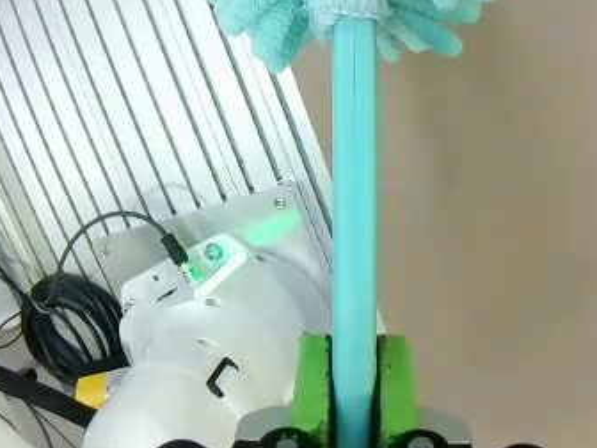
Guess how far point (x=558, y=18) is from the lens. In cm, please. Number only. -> 30.2
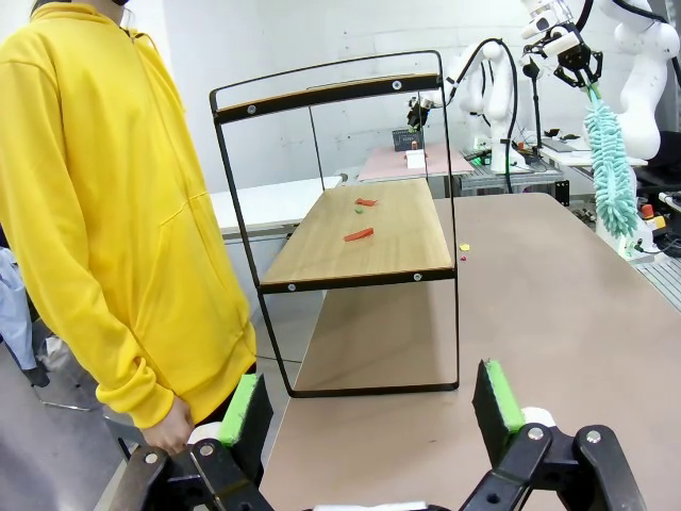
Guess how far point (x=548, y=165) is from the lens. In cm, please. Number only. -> 193.0
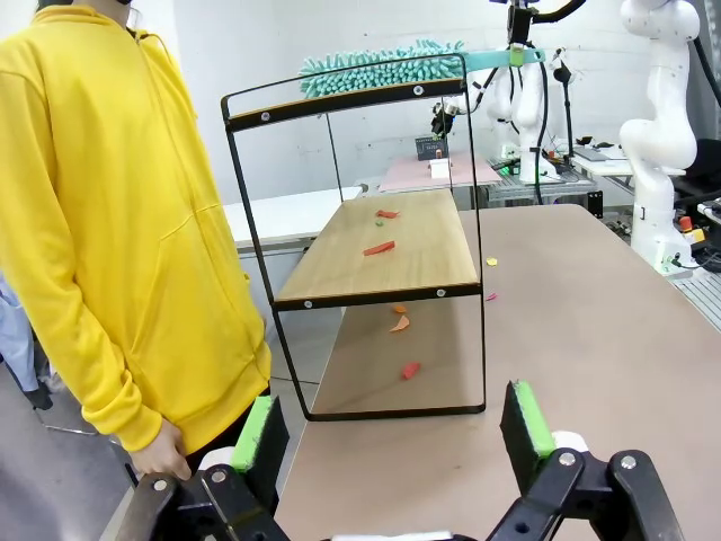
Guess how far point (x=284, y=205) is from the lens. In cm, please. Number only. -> 155.8
